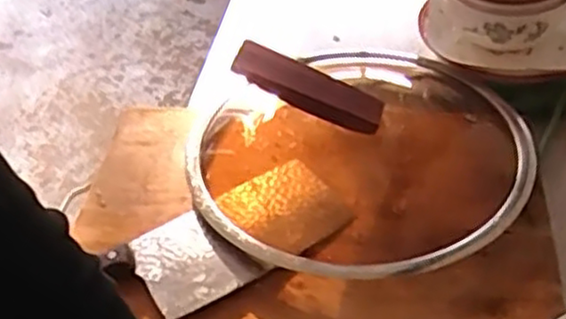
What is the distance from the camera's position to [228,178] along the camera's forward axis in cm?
71.6

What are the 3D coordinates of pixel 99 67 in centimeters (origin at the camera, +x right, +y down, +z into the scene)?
(-54.0, -26.9, 209.5)

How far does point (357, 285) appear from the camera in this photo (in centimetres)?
61.0

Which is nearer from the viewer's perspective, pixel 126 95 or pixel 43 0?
pixel 126 95

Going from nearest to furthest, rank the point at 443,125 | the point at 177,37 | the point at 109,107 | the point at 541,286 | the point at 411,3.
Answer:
the point at 541,286 → the point at 443,125 → the point at 411,3 → the point at 109,107 → the point at 177,37

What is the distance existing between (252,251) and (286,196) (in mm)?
82

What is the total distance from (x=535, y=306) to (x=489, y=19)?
1.066 ft

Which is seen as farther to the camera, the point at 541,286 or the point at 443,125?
the point at 443,125

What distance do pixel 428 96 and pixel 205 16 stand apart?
156.8cm

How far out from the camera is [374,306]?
0.597m

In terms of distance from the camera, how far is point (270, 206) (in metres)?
0.677

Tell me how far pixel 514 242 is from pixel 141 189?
35.7cm

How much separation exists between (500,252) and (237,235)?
23.1 cm

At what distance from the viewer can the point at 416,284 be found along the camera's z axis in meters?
0.603

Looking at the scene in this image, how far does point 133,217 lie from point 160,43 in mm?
1578

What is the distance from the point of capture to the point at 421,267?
0.603 meters

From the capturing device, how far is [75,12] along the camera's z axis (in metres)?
2.270

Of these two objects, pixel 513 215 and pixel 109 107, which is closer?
pixel 513 215

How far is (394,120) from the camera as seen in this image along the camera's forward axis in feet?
2.380

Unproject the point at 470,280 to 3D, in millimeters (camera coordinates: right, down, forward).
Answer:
(159, 103, 604)

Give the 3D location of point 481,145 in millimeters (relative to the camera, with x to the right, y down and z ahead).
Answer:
(200, -14, 719)

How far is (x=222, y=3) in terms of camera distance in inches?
89.73

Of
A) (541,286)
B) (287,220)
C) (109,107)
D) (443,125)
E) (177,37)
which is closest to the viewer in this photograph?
(541,286)
